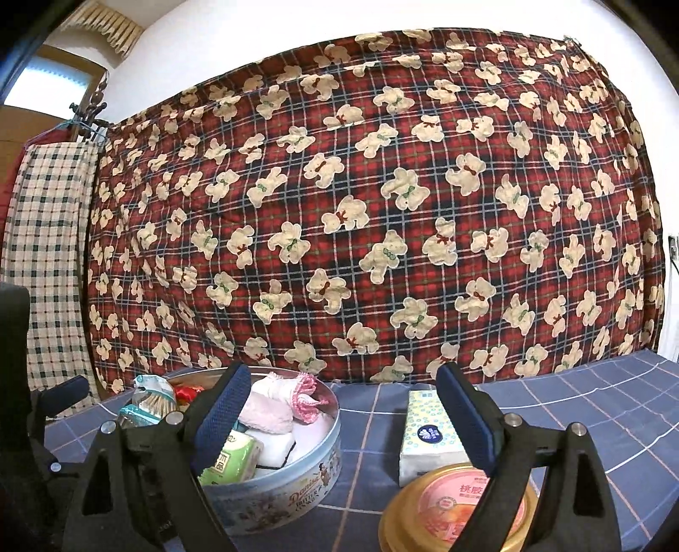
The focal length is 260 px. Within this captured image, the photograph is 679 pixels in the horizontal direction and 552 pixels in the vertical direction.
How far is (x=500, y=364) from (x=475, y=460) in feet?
1.381

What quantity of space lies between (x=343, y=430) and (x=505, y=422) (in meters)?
0.281

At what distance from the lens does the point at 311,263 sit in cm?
41.9

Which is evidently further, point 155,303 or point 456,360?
point 155,303

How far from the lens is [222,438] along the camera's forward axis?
3.15 inches

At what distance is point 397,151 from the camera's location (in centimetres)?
38.1

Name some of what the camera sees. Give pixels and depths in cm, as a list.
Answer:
- green tissue pack (231, 463): 17.7 cm
- round cookie tin (297, 480): 16.1 cm
- white tissue pack (429, 437): 20.2 cm
- red plaid bear-print blanket (374, 204): 39.5 cm
- pink fluffy cloth (272, 410): 25.5 cm

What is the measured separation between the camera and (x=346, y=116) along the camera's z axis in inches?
16.19

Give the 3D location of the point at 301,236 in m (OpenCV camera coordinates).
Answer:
(-0.068, -0.091, 0.417)

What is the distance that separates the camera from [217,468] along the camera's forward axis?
172 mm

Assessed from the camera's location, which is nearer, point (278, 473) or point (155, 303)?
point (278, 473)

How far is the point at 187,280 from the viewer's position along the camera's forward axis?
1.551ft

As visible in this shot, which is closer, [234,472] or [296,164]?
[234,472]

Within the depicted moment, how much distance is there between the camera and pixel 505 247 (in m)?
0.373

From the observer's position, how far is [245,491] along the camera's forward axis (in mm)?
133

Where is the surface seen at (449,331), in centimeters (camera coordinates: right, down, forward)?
(17.7, 6.5, 40.7)

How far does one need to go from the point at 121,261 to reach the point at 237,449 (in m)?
0.725

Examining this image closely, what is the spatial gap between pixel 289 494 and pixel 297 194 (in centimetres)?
41.1
